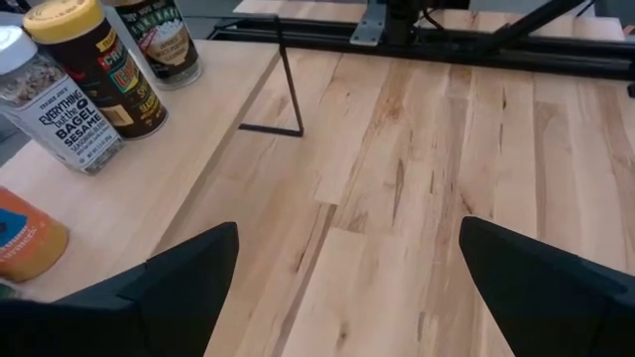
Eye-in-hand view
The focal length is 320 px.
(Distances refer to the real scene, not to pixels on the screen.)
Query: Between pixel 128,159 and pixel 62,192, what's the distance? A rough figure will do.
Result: 6 centimetres
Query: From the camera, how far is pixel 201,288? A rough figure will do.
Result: 8 centimetres or so.
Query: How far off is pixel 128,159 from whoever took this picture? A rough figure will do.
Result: Depth: 28 centimetres.
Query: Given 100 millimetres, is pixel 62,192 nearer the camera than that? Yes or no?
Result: no
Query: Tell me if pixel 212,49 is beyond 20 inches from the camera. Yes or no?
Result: no
